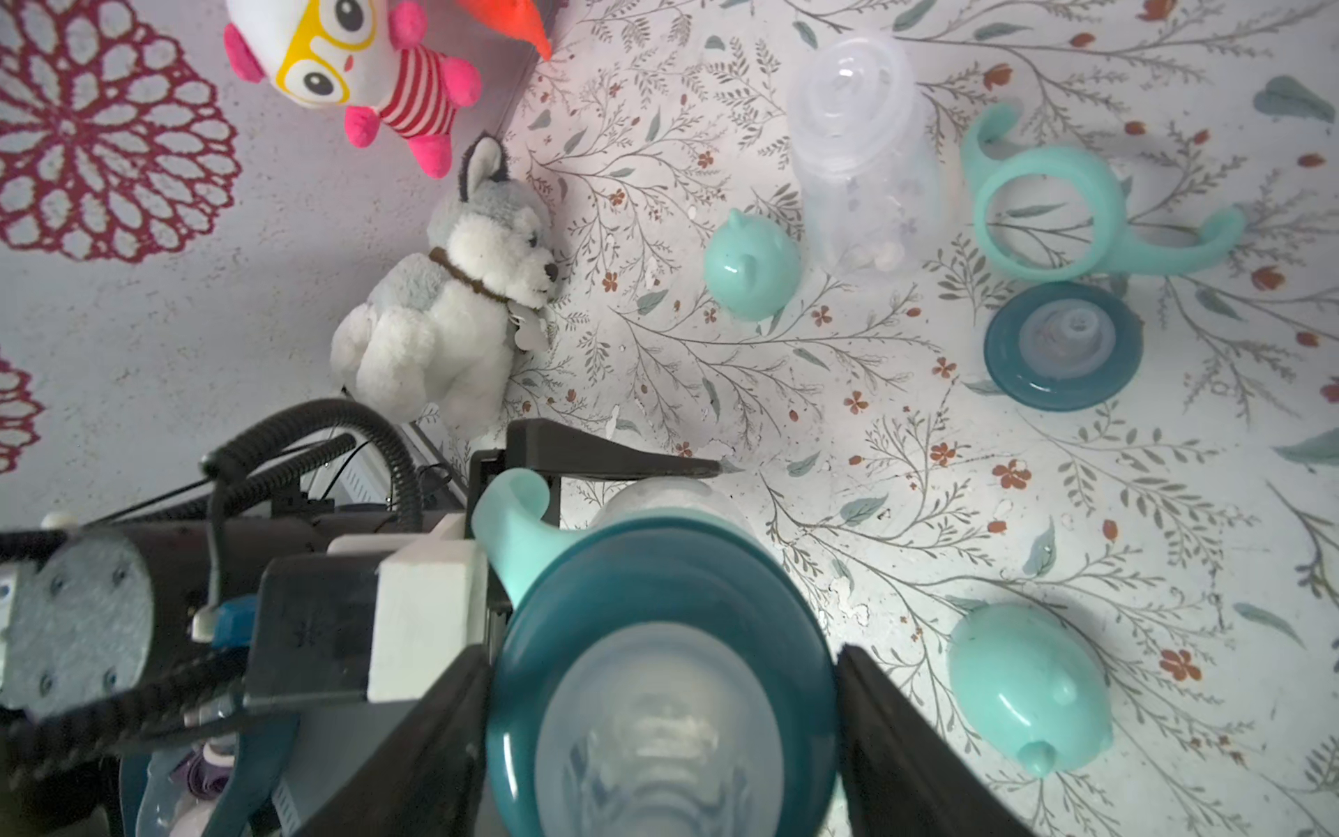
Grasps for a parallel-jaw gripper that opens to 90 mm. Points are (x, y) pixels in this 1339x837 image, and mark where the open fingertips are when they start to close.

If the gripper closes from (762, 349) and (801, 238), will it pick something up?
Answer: No

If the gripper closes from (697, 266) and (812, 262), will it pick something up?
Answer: No

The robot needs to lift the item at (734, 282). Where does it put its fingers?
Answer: [[736, 330], [766, 206]]

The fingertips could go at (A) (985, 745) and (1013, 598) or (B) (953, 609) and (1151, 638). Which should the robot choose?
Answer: A

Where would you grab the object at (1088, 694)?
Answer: [[935, 695], [1120, 658]]

